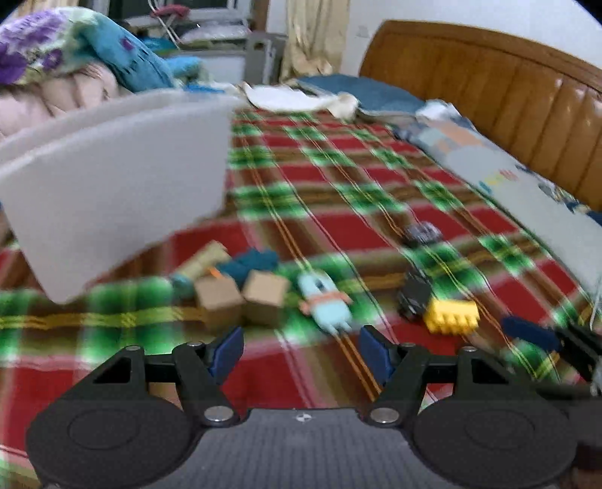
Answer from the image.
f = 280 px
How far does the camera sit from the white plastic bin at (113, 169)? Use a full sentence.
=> The distance between the lens and the white plastic bin at (113, 169) is 17.7 centimetres.
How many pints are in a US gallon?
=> There are 8 pints in a US gallon.
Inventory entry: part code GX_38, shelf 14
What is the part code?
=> GX_38
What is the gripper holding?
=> Nothing.
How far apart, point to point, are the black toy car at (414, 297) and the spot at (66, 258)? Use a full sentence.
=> Measured point to point, the black toy car at (414, 297) and the spot at (66, 258) are 31.1 centimetres apart.
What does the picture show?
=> A gripper faces a white plastic bin and several small toys and blocks on a plaid blanket spread over a bed.
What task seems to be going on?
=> It looks like small toys are being picked up, perhaps to put in a bin.
